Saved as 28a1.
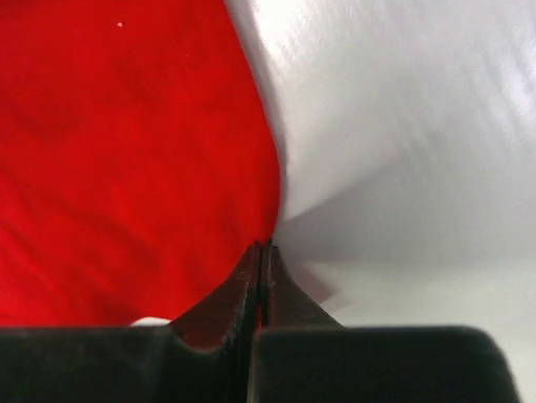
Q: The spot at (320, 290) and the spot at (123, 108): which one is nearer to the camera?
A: The spot at (123, 108) is closer to the camera.
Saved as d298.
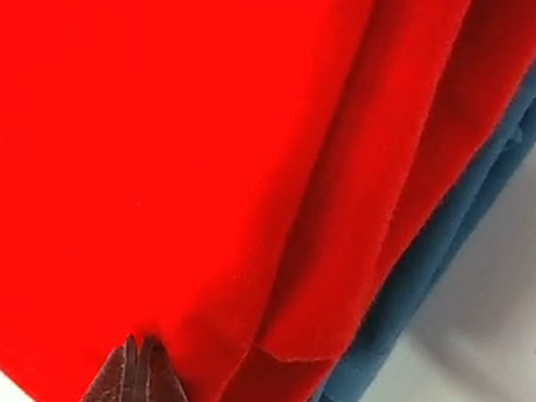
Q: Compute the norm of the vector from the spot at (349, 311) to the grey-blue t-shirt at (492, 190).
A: Straight line: 4.9 centimetres.
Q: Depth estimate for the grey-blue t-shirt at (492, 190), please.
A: I'd say 15.3 centimetres.
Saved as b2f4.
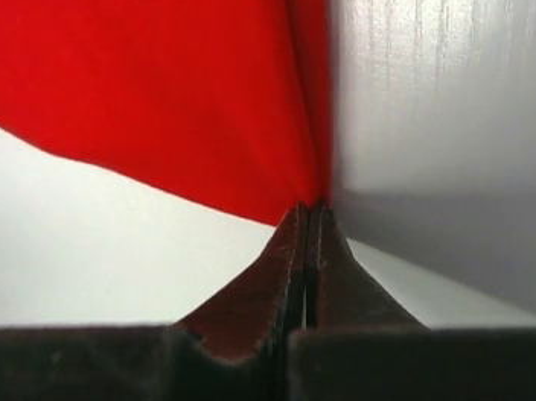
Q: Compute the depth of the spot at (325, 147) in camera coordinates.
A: Its depth is about 15.0 centimetres.
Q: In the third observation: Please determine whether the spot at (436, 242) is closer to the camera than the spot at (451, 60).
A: No
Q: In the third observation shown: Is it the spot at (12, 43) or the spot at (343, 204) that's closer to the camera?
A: The spot at (343, 204) is closest.
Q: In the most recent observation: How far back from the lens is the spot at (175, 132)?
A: Somewhere near 17.6 centimetres.
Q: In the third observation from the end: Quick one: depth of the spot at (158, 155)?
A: Roughly 14.0 centimetres from the viewpoint.
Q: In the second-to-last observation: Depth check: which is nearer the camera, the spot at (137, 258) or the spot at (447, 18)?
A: The spot at (447, 18) is closer to the camera.
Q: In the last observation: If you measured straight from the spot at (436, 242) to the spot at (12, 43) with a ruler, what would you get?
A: approx 14.9 centimetres
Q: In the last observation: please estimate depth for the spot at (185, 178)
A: 18.7 centimetres from the camera.
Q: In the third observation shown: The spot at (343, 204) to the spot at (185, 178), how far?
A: 5.5 centimetres
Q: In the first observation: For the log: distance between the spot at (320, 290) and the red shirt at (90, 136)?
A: Looks like 9.9 centimetres.
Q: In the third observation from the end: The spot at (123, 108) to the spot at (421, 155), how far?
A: My estimate is 9.5 centimetres.
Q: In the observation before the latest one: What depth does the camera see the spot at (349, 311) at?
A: It's about 12.4 centimetres away.
